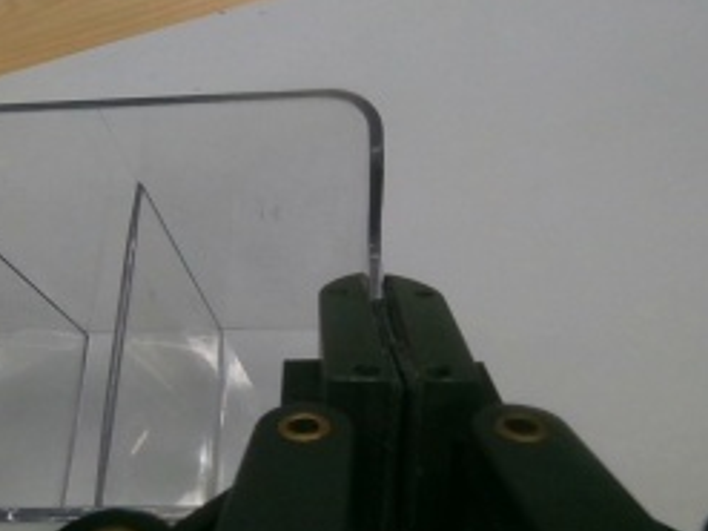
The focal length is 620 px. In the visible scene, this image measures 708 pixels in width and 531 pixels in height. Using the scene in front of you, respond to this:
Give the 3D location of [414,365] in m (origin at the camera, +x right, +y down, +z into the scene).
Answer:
(0.008, 0.013, 0.082)

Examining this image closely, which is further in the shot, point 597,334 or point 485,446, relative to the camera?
point 597,334

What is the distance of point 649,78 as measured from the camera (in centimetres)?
32.6

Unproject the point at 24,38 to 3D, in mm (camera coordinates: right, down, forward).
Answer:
(-177, -122, 327)

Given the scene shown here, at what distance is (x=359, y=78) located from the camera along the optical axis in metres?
0.306

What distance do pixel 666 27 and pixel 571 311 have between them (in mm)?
198

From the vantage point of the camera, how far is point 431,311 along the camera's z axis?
3.83 inches

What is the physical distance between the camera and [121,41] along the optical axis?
30.3 cm

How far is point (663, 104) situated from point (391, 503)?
29.8 centimetres

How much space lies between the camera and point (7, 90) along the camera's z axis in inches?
10.96

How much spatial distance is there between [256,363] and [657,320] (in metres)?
0.155

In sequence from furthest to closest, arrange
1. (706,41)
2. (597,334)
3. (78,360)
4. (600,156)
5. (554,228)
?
(706,41) > (600,156) > (554,228) > (597,334) > (78,360)

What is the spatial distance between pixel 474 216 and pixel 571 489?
0.688ft

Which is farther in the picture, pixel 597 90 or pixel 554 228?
pixel 597 90

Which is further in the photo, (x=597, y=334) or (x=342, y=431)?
(x=597, y=334)

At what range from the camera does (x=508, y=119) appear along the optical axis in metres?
0.300

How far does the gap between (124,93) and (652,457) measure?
26.3 centimetres

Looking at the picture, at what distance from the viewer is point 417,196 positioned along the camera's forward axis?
26.9 centimetres

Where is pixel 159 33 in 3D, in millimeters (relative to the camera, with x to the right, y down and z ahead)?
(-98, -116, 309)

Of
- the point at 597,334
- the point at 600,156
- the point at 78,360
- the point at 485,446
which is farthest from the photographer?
the point at 600,156

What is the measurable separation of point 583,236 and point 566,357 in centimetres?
5.8

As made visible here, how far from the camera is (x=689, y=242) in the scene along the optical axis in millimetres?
271

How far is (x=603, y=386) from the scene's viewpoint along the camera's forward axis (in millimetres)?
229
